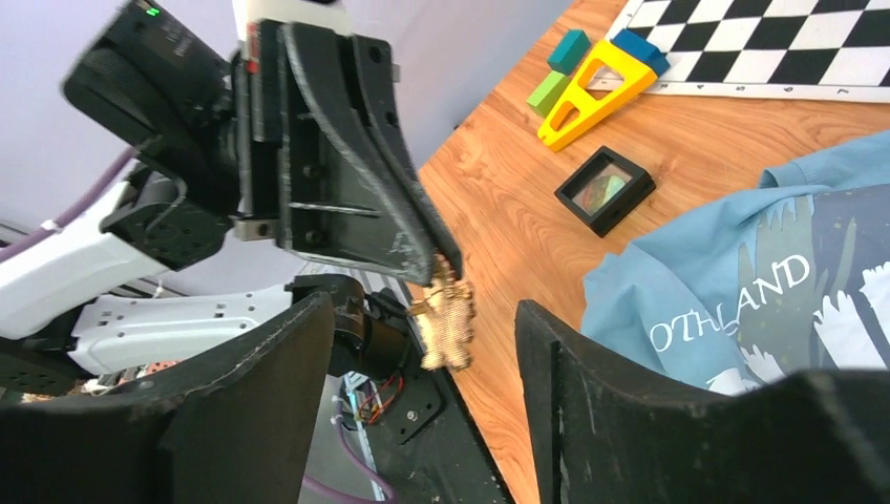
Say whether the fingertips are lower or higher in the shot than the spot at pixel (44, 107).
Lower.
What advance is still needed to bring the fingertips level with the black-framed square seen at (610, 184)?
Approximately 9.5 in.
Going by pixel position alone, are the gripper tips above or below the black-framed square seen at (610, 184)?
Below.
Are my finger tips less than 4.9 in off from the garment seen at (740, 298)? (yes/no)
No.
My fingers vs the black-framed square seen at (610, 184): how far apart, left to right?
6.6 in right.
